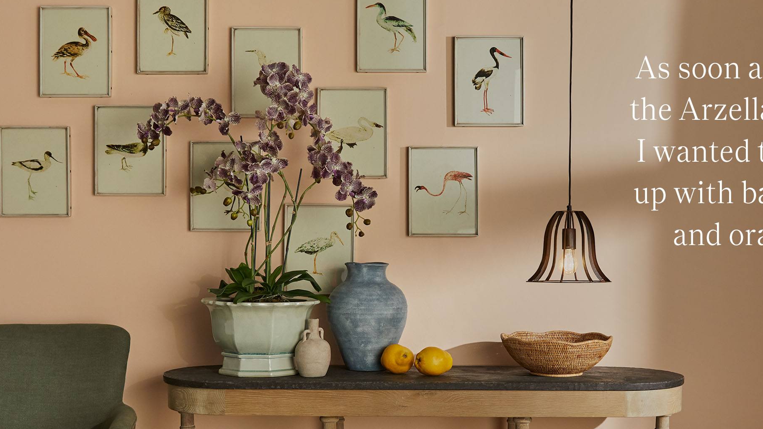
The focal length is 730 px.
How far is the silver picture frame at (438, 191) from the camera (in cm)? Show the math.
Endpoints: (442, 147), (442, 236)
True size ≈ 31.8 cm
Size in the image = 236 − 147 = 89 px
Distance = focal length × true size / size in the image = 730 × 31.8 / 89 = 260.8 cm
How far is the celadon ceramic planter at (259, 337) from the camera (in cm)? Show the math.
Endpoints: (201, 300), (318, 303)
True size ≈ 36.9 cm
Size in the image = √((318 − 201)² + (303 − 300)²) = 117 px
Distance = focal length × true size / size in the image = 730 × 36.9 / 117 = 230.2 cm
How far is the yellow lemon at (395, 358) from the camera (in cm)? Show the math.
Endpoints: (380, 358), (414, 358)
True size ≈ 10.7 cm
Size in the image = 414 − 380 = 34 px
Distance = focal length × true size / size in the image = 730 × 10.7 / 34 = 229.7 cm
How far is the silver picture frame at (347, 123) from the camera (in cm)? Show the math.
Endpoints: (363, 88), (363, 177)
True size ≈ 32.0 cm
Size in the image = 177 − 88 = 89 px
Distance = focal length × true size / size in the image = 730 × 32.0 / 89 = 262.5 cm
